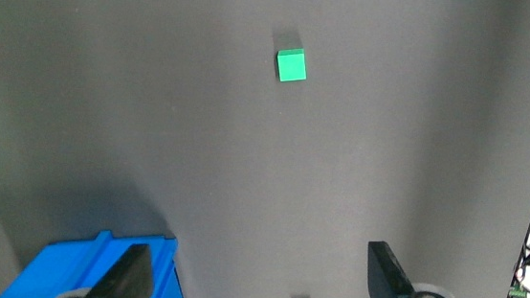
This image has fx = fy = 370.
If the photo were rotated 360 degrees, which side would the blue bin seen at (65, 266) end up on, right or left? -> Left
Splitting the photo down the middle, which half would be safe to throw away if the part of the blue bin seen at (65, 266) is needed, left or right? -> Right
